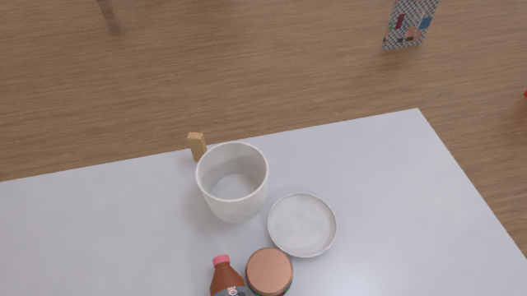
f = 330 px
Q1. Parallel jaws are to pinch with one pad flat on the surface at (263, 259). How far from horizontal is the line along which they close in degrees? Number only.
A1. 90

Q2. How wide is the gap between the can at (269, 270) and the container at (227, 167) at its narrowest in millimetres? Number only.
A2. 72

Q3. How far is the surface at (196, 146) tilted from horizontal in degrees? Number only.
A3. 90

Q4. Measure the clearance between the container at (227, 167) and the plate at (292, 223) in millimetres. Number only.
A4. 19

